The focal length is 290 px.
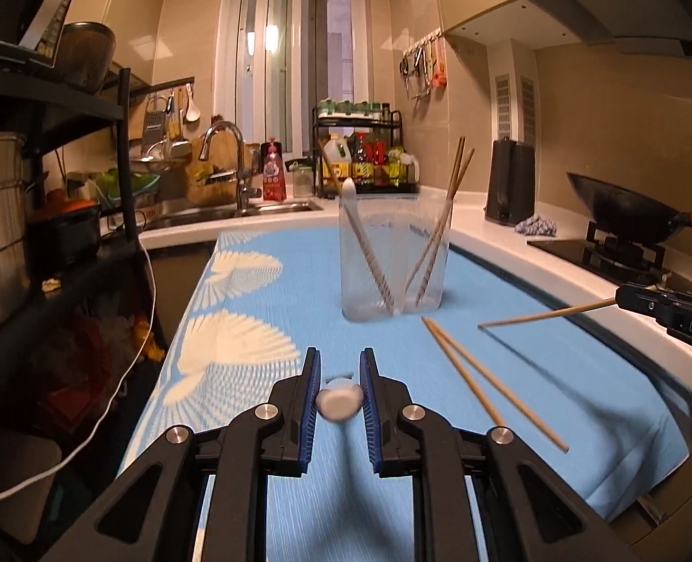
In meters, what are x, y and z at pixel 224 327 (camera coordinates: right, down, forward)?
(-0.154, 0.060, 0.345)

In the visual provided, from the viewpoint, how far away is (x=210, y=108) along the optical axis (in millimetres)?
1063

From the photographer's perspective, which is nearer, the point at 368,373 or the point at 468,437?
the point at 468,437

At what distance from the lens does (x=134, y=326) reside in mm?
707

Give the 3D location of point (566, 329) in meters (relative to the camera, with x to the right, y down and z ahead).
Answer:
(0.315, 0.069, 0.326)

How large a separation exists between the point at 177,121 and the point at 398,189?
106.5 centimetres

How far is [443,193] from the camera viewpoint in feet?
3.37

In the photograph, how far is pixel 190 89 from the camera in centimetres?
98.2

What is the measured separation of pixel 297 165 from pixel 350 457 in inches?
51.31

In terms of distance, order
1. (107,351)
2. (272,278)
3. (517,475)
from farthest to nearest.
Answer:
(107,351), (272,278), (517,475)

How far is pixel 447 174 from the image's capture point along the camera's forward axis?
0.98m

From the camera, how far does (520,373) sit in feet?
0.85

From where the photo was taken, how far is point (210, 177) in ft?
3.29

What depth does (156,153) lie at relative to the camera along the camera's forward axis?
99.7 centimetres

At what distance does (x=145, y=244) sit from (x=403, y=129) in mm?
1171

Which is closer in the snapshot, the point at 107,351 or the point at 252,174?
the point at 107,351

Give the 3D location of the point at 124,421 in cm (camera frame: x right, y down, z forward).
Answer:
(-52.7, 33.5, 48.5)

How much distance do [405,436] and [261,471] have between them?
0.04 metres

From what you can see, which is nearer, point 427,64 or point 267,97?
point 427,64

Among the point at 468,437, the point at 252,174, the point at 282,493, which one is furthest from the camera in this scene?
the point at 252,174

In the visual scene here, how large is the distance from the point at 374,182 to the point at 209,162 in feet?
2.36

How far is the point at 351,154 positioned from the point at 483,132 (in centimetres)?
56.8

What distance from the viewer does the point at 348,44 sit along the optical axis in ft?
3.85
